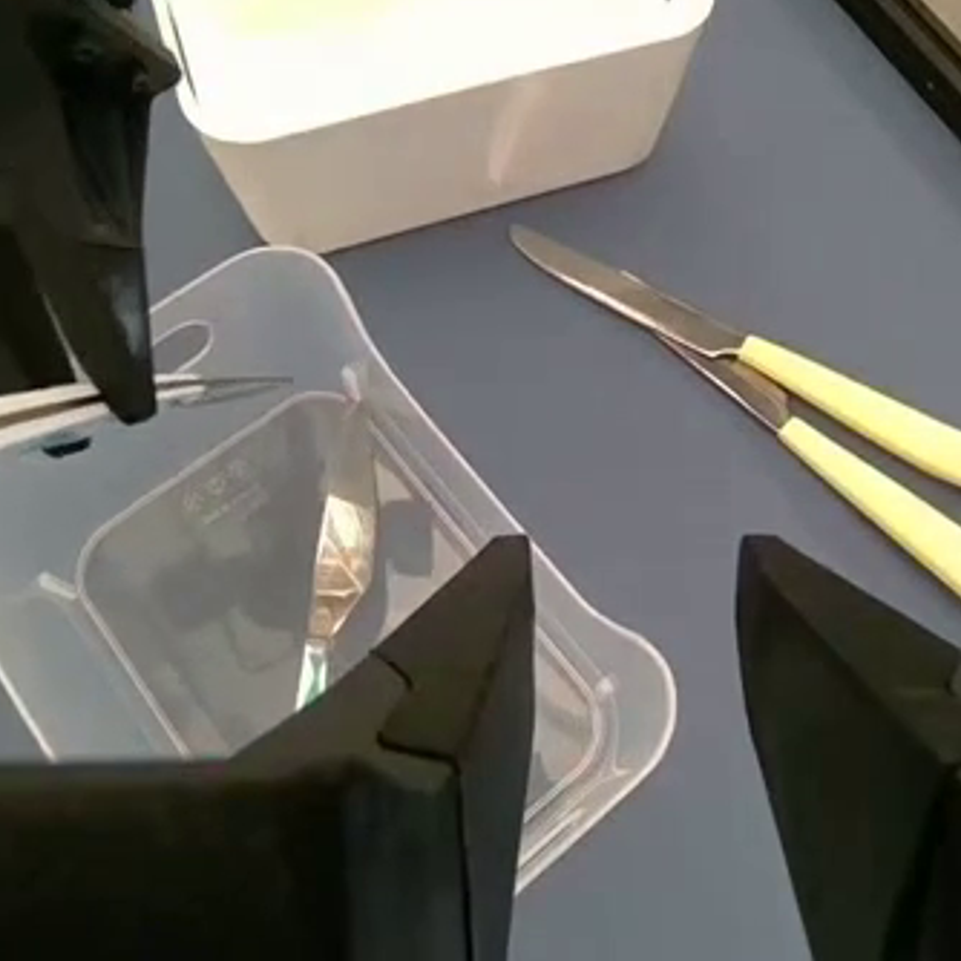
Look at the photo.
Operator: vertical gripper-frame offset to the white tray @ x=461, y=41?
A: 3 inches up
B: 3 inches down
Robot: A
Operator: How far must I push the gripper forward so the fingertips line up with the white tray?
A: 5 inches
B: 15 inches
C: 8 inches
D: 3 inches
Robot: B
Operator: The white tray sits on which side of the fingers, left or right?
A: right
B: left
Robot: B
